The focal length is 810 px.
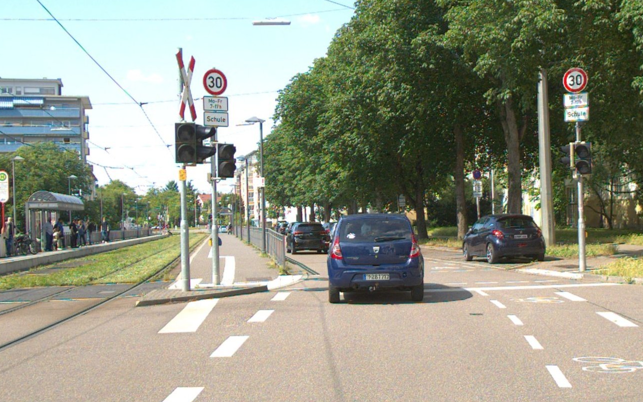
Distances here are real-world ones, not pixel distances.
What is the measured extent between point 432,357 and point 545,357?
49.2 inches

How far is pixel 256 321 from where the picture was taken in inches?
473

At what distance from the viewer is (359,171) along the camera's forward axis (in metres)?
48.3

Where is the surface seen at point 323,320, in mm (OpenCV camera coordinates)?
(23, 1672, 11875)

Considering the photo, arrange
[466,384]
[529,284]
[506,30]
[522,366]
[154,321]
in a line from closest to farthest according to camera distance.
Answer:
[466,384]
[522,366]
[154,321]
[529,284]
[506,30]

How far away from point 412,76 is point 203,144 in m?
16.4

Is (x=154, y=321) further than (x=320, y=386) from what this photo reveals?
Yes

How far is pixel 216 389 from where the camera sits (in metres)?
7.41

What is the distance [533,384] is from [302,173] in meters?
68.0

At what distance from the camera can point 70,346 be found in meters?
10.1

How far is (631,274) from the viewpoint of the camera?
54.6 feet

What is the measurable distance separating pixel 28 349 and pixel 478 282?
33.5 feet

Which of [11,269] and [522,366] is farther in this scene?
[11,269]

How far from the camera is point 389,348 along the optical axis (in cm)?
927

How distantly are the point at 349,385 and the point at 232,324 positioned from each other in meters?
4.50

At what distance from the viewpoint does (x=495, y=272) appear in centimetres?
2030

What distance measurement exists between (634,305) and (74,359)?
8614mm

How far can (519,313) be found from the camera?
1223cm

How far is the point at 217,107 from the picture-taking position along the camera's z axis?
18.8 metres

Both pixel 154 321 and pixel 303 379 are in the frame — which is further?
pixel 154 321

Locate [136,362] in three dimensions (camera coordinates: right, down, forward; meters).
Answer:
(-2.00, 1.66, 8.85)

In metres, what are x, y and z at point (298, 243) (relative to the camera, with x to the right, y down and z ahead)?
(-1.02, 1.80, 36.43)

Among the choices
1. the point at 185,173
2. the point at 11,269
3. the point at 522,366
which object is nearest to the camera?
the point at 522,366
